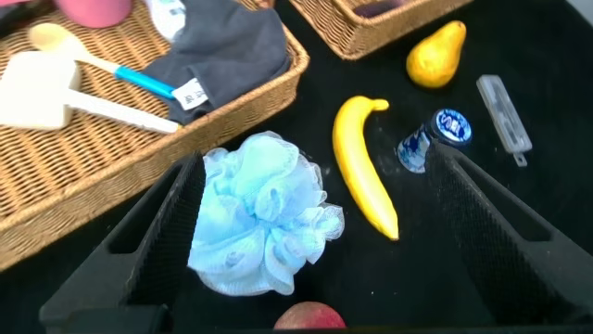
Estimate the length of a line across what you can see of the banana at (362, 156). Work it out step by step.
Actual span ≈ 15.4 cm
Endpoints: (358, 96), (368, 219)
Span in pixels = √((368 - 358)² + (219 - 96)²) = 123 px
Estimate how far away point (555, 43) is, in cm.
54.5
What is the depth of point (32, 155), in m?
0.30
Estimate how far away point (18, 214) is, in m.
0.22
